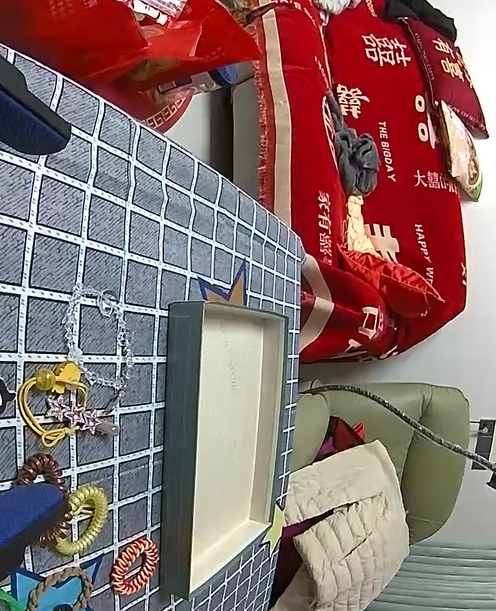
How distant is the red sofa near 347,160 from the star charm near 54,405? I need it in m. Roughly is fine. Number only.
1.4
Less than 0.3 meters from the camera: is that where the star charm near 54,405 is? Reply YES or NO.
YES
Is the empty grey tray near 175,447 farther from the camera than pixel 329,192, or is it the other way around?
pixel 329,192
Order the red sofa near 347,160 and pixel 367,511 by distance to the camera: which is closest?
pixel 367,511
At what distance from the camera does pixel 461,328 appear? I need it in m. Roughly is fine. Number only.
1.7
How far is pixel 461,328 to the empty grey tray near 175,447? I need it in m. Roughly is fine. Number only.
1.8
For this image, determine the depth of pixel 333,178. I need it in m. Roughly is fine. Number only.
1.3
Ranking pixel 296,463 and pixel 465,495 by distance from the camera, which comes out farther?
pixel 465,495
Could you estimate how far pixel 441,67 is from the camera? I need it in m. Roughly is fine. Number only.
1.6
